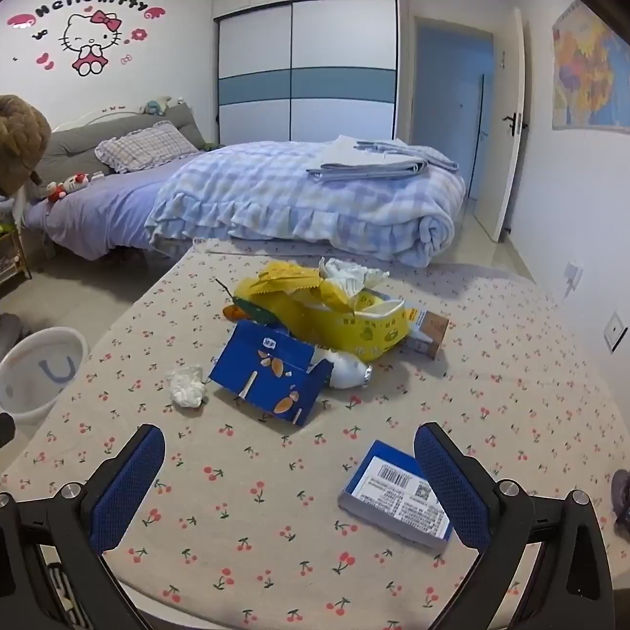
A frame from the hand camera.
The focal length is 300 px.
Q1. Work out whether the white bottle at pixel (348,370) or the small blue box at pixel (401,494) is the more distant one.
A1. white bottle

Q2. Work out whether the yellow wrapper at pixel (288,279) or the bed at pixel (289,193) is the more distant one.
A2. bed

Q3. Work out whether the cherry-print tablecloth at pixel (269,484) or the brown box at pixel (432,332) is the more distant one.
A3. brown box

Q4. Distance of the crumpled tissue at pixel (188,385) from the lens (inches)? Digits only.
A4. 10.9

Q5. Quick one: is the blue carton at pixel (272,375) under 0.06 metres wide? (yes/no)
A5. No

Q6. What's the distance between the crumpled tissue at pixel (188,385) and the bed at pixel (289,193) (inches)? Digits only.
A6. 15.4

